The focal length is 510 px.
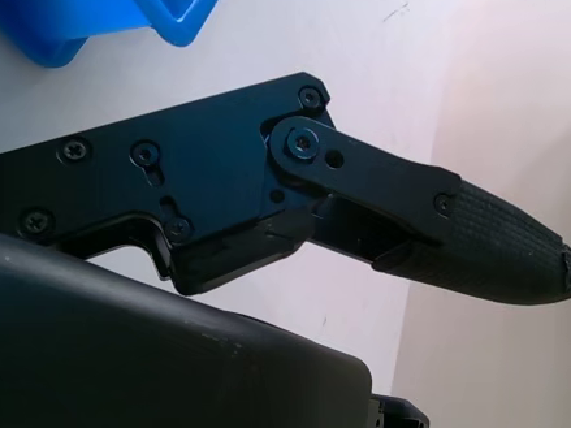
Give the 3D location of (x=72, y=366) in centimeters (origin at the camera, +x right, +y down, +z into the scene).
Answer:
(-2.3, 1.7, 5.7)

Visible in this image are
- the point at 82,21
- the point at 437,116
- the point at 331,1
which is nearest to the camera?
the point at 82,21

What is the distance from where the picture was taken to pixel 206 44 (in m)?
0.29

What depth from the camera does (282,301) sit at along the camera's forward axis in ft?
1.16

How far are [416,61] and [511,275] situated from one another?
20.47 inches

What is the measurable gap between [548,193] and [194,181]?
1.811 ft

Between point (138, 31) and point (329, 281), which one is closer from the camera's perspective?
point (138, 31)

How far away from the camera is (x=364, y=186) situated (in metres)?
0.09

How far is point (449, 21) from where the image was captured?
671 mm

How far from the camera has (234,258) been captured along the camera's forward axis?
3.49 inches

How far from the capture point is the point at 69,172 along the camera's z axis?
0.262 feet

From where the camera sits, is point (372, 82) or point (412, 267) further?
point (372, 82)

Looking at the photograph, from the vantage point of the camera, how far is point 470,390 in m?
0.49

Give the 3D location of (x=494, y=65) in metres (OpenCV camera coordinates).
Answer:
(0.270, -0.192, 0.641)

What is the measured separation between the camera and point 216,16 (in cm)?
29.7

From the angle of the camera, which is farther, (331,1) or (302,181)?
(331,1)

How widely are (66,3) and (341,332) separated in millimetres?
321

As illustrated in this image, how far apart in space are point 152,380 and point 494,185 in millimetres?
576

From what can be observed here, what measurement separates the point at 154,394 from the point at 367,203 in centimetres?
4.6

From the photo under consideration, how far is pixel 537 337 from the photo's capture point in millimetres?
483

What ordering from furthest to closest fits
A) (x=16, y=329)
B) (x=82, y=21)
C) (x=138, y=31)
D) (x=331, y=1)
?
(x=331, y=1)
(x=138, y=31)
(x=82, y=21)
(x=16, y=329)

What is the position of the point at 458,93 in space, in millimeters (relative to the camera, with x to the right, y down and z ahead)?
(224, -157, 647)
